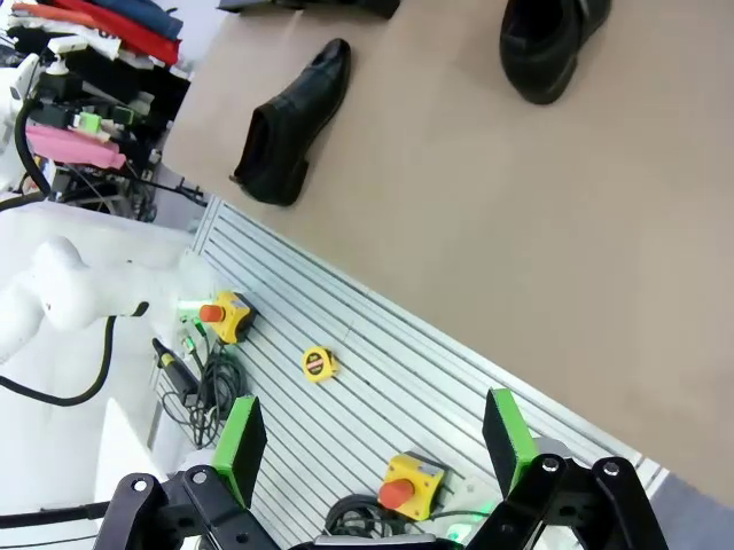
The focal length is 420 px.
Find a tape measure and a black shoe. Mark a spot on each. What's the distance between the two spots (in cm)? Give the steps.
Tape measure: at (319, 363), depth ~ 69.7 cm
Black shoe: at (287, 125), depth ~ 52.4 cm
Gap across the image ~ 34.8 cm
Depth gap = 69.7 - 52.4 = 17.3 cm
Straight-line distance = sqrt(gap across the image**2 + depth gap**2) = sqrt(34.8**2 + 17.3**2) = 38.9 cm
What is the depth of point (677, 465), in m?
0.297
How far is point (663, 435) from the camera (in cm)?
31.2
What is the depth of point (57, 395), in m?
1.642
